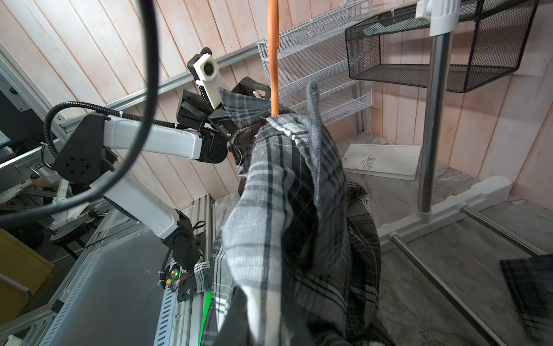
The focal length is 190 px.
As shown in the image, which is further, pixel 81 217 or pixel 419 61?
pixel 81 217

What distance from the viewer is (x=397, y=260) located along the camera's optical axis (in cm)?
40.1

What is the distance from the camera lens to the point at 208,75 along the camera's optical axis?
338 millimetres

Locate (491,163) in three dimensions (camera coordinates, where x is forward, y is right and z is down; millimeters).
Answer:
(476, 558, -17)

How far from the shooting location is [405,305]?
0.341m

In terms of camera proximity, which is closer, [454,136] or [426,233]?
[426,233]

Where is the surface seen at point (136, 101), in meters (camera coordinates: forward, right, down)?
(0.621, -0.412, -0.207)

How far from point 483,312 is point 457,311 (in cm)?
3.3

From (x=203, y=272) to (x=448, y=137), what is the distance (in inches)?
30.71

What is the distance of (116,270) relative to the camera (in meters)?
0.668

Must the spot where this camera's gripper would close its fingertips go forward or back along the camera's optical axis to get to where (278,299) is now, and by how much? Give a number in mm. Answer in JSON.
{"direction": "back", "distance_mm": 35}

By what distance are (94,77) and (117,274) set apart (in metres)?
0.597

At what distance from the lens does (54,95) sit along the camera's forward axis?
1.920ft

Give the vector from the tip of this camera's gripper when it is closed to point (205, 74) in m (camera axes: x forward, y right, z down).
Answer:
(0.239, -0.104, -0.206)

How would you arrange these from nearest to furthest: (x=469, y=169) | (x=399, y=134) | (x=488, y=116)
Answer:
(x=488, y=116) < (x=469, y=169) < (x=399, y=134)

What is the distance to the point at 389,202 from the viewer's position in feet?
1.696

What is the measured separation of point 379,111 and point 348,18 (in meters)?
0.326

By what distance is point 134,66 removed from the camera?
23.77 inches

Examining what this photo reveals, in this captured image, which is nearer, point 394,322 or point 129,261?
point 394,322

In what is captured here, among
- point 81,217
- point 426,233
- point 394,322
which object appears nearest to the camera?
point 394,322

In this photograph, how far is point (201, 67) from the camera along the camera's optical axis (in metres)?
0.323

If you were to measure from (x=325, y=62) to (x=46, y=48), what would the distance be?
0.837m

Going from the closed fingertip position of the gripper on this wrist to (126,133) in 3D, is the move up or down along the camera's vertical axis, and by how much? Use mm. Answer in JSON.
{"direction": "up", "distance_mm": 115}

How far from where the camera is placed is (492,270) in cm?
34.0

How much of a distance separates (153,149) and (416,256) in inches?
21.61

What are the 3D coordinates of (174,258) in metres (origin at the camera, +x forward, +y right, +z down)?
(0.495, -0.233, 0.209)

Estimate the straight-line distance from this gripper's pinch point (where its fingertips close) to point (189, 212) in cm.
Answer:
77.1
